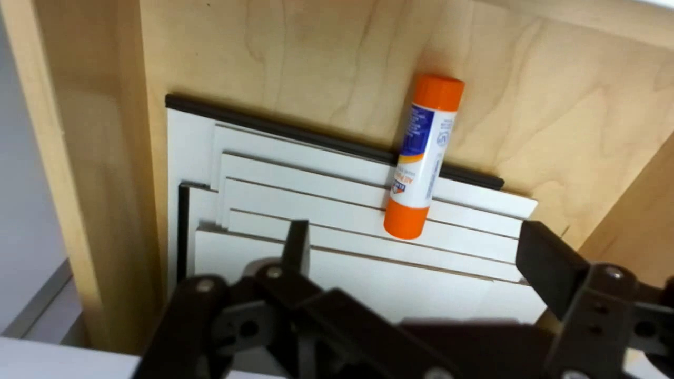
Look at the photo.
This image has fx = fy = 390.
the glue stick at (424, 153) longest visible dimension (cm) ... 11.2
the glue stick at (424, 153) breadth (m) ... 0.028
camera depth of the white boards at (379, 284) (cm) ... 30.9
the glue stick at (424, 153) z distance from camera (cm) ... 24.2
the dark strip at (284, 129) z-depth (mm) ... 250
